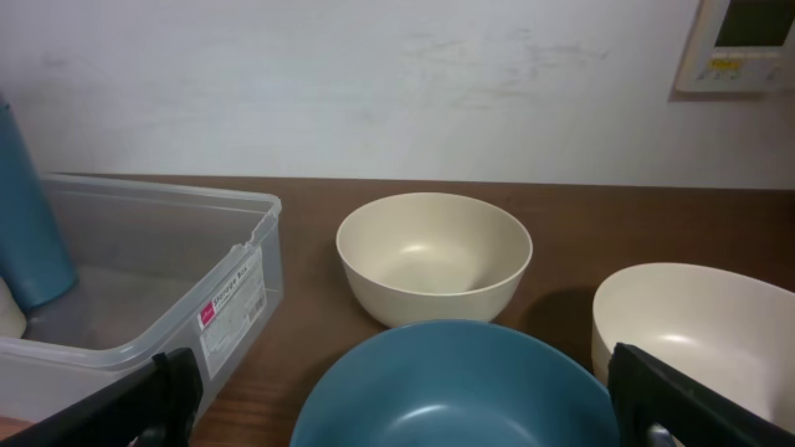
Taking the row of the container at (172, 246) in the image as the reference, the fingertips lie below it.
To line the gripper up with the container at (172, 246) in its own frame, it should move 8 inches to the left and 4 inches down.
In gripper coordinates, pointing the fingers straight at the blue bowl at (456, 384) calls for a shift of 2 inches to the right and 5 inches down.
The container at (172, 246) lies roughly 14 inches from the fingertips.
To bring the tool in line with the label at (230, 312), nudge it left.
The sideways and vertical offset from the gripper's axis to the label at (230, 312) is 4 inches to the left and 4 inches down.
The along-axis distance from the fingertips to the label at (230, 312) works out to 6 inches.
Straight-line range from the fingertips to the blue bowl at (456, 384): 7 inches.
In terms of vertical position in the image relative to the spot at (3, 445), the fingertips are further up.
